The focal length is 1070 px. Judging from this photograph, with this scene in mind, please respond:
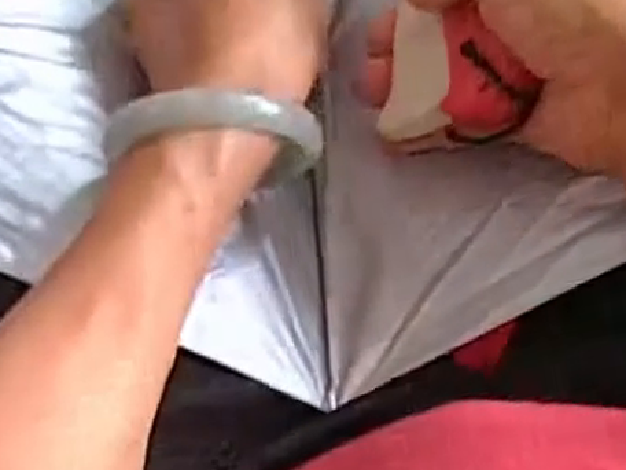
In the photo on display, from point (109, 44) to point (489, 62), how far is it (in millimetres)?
142

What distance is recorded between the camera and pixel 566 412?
0.952 feet

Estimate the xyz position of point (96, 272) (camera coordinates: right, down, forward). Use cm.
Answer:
(-5.9, 1.0, 30.0)

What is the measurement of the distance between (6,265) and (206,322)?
6.5 cm

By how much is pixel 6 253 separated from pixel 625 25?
0.204 meters

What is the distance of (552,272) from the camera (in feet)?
1.131

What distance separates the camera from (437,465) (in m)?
0.274

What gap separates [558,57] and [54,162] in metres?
0.169

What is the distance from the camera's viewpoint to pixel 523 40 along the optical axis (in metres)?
0.332

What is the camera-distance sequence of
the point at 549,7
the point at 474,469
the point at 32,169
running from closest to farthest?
the point at 474,469 → the point at 549,7 → the point at 32,169

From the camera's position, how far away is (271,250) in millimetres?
379

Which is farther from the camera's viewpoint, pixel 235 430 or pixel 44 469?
pixel 235 430

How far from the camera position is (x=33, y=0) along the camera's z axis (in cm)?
40.1

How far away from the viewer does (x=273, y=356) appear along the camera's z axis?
1.175ft

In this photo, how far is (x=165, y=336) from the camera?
31.5 cm

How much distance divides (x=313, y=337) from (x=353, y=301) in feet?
0.063

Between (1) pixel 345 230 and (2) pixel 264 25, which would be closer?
(2) pixel 264 25

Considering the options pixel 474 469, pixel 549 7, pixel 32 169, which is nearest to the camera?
pixel 474 469

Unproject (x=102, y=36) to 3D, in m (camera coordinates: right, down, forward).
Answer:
(-0.077, -0.073, 0.400)

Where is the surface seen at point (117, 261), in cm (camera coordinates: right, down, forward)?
(-5.3, 0.7, 30.0)

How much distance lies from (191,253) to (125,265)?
0.024 meters

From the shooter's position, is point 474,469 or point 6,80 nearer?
point 474,469

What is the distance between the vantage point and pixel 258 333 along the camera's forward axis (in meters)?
0.362
